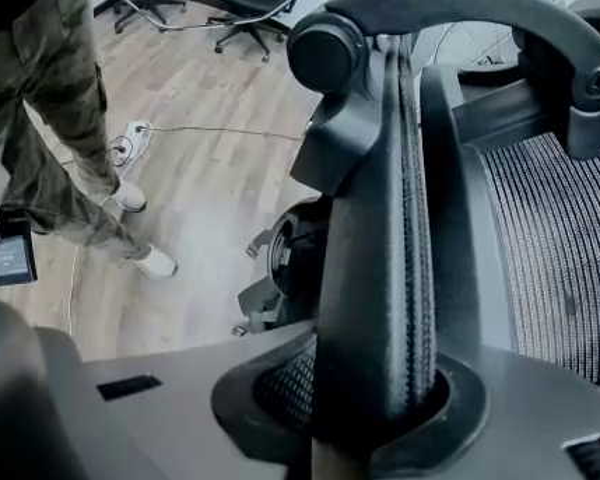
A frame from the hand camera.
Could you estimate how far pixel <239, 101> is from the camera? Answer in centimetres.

Maybe 124.5cm.

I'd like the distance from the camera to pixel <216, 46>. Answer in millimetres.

Around 1229mm.

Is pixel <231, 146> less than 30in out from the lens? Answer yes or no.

No

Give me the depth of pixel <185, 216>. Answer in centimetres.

I'd estimate 101.5cm.

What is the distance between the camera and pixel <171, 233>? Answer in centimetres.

The camera is 97.9cm from pixel <171, 233>.

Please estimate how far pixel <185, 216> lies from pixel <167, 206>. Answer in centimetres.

About 10.4cm, straight-line.

